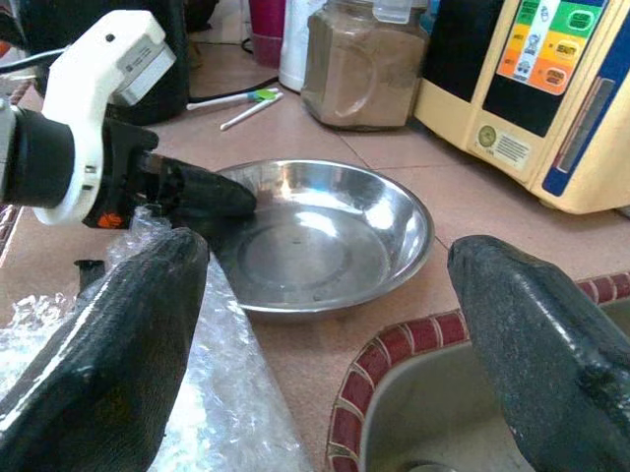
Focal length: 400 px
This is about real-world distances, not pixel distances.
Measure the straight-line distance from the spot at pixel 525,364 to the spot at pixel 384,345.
14.9 centimetres
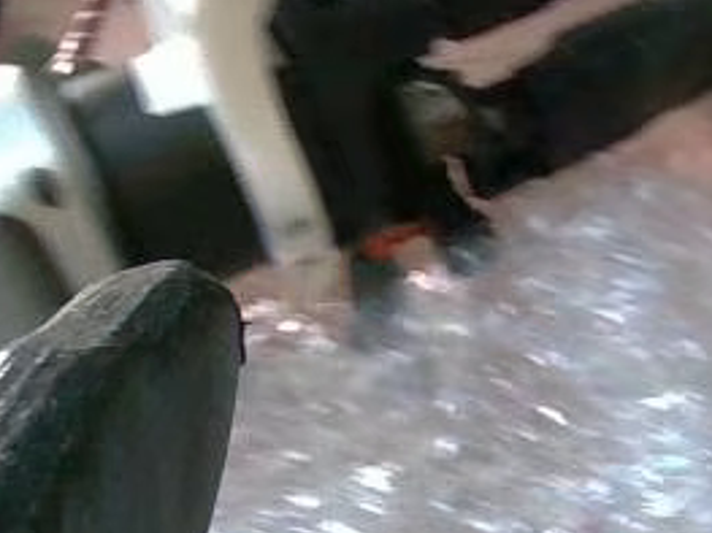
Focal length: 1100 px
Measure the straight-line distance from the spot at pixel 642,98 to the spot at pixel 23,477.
16.6 centimetres
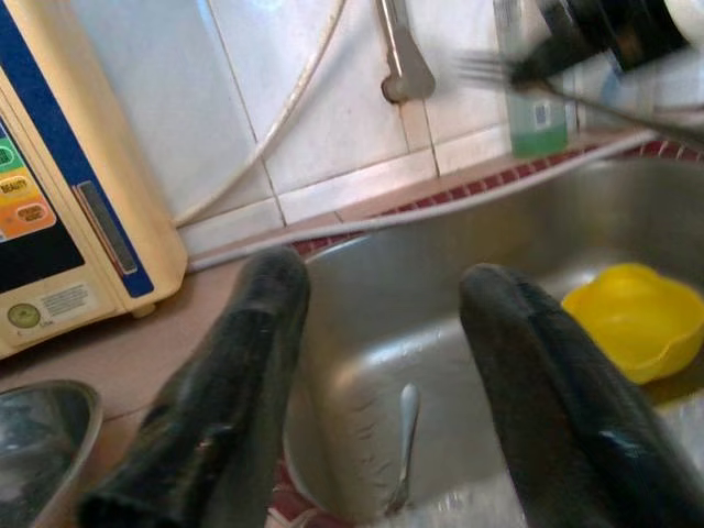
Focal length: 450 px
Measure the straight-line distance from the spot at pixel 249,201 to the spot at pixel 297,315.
42.2 centimetres
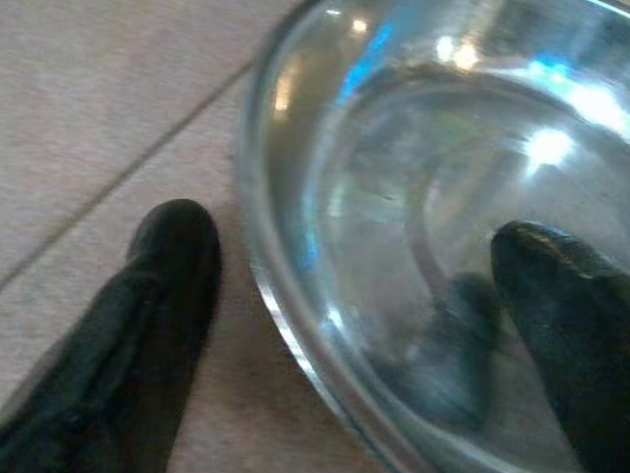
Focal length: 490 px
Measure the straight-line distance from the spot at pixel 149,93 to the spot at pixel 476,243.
9.9 centimetres
